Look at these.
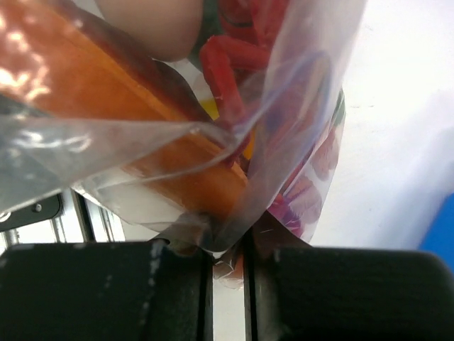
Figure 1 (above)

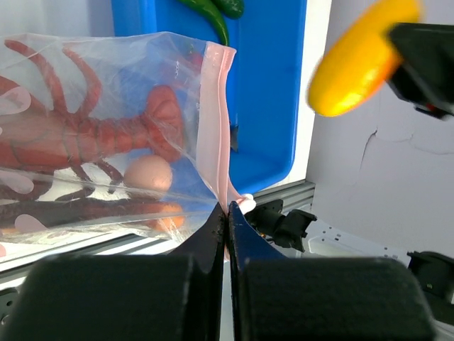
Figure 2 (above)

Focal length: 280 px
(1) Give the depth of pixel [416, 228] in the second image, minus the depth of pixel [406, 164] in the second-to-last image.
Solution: 38.5 centimetres
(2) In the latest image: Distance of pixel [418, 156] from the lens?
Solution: around 73.6 centimetres
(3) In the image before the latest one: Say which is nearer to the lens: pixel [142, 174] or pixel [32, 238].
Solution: pixel [142, 174]
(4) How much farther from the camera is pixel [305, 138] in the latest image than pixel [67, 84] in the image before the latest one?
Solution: 74.7 centimetres
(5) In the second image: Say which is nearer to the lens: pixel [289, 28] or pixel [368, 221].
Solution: pixel [289, 28]
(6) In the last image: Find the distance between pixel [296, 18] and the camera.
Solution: around 46.0 centimetres
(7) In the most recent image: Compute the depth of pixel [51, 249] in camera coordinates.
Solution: around 36.7 centimetres
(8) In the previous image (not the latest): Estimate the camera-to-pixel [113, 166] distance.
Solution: around 10.6 centimetres
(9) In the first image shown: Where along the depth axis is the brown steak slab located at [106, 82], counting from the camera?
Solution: around 9.0 centimetres
